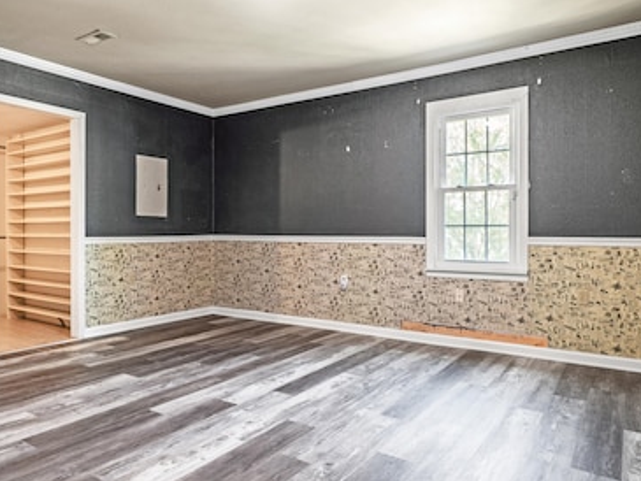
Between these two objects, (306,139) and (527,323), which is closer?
(527,323)

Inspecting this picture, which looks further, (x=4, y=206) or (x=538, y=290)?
(x=4, y=206)

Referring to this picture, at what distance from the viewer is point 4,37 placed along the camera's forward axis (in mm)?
4057

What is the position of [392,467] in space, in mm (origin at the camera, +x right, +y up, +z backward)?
(321, -1025, -2243)

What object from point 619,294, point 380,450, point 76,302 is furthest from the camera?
point 76,302

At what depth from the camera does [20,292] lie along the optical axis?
6.25 meters

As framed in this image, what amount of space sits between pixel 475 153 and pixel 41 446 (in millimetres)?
4101

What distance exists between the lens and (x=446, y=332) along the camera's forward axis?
15.7 ft

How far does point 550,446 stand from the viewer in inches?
98.5

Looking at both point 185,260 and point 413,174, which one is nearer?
point 413,174

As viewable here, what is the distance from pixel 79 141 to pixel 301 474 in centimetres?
421

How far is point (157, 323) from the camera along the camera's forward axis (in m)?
5.66

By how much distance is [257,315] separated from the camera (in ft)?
20.0

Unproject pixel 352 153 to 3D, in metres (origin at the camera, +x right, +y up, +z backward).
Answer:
(0.32, 0.91, -5.49)

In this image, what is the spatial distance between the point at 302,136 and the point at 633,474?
4.55 metres

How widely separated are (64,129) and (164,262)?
1806 millimetres

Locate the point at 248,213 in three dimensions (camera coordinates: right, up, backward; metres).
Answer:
(-0.90, 0.32, -6.30)

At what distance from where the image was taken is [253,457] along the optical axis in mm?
2309

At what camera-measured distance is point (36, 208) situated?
19.7ft

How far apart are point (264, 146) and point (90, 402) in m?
3.86

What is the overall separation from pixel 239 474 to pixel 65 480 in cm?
73

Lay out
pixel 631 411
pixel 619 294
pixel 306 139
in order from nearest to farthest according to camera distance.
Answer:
1. pixel 631 411
2. pixel 619 294
3. pixel 306 139

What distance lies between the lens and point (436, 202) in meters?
4.92
